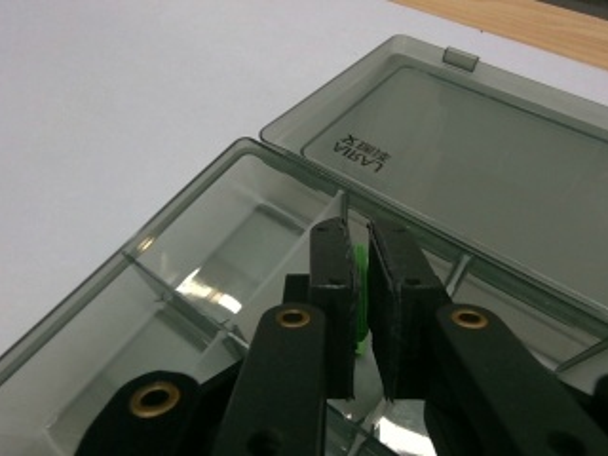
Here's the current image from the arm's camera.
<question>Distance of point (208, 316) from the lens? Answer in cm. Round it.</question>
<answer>16 centimetres</answer>
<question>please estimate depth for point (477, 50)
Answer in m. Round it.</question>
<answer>0.25 metres</answer>
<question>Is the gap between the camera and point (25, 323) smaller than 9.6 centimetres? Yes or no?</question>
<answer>No</answer>
